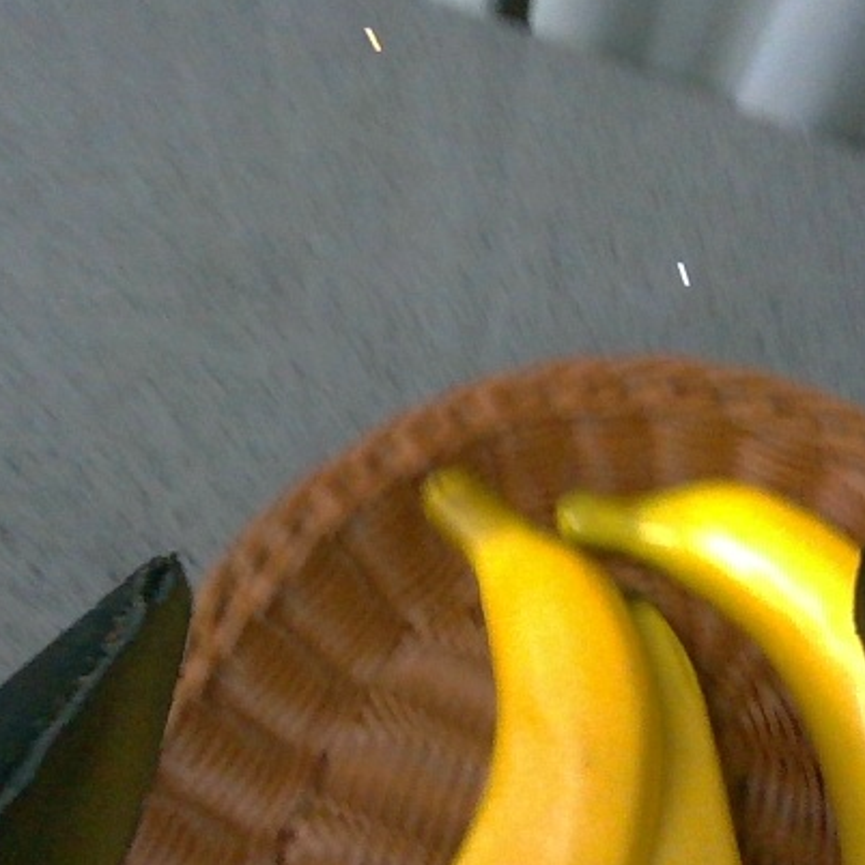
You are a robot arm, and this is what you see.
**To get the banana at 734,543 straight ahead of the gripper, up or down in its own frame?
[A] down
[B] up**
[A] down

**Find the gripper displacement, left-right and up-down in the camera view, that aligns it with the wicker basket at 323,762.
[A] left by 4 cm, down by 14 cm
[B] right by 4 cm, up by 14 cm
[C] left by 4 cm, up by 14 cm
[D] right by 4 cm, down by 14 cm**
[A] left by 4 cm, down by 14 cm

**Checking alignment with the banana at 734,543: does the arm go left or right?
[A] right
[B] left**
[A] right

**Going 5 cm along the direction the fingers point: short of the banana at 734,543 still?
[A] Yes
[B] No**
[A] Yes

